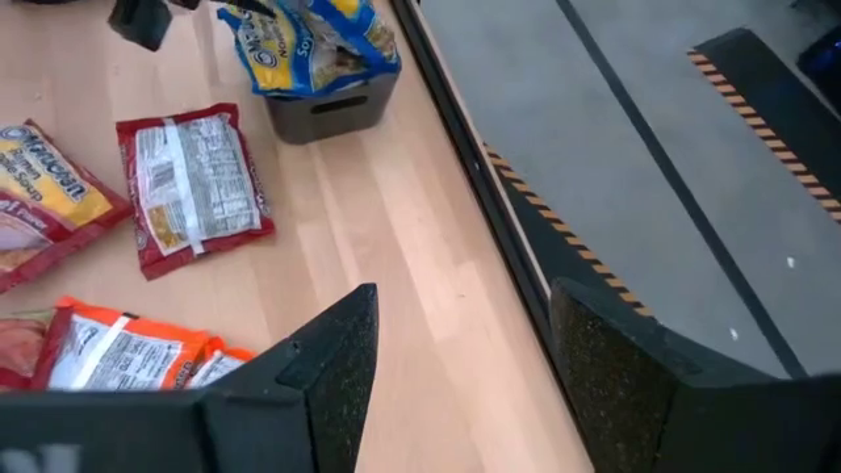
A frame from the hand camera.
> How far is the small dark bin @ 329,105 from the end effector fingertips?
346 millimetres
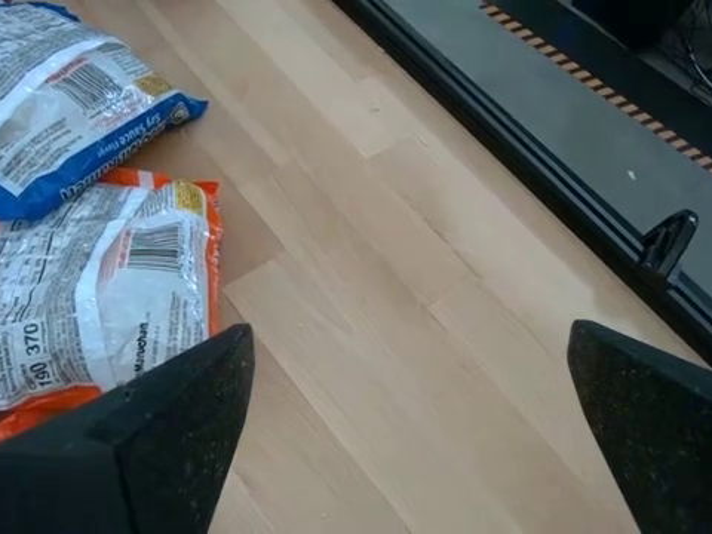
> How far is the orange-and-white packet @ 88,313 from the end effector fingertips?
146 millimetres
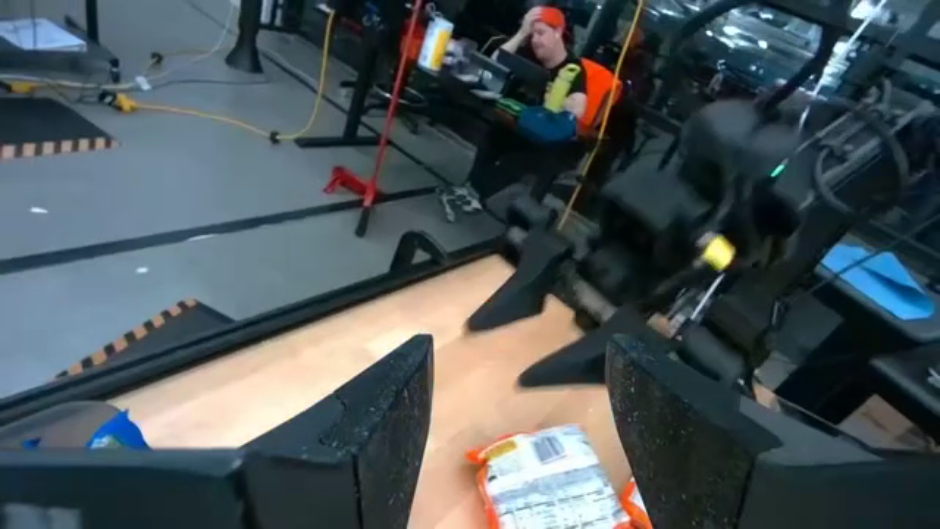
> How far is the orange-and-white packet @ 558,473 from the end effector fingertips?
351 millimetres
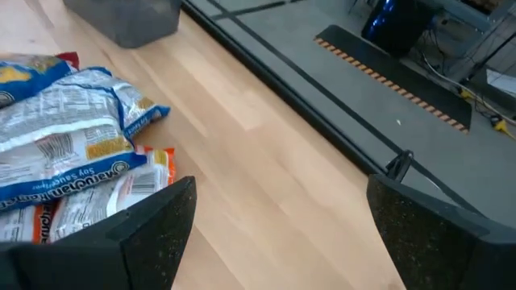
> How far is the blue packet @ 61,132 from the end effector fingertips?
225 millimetres
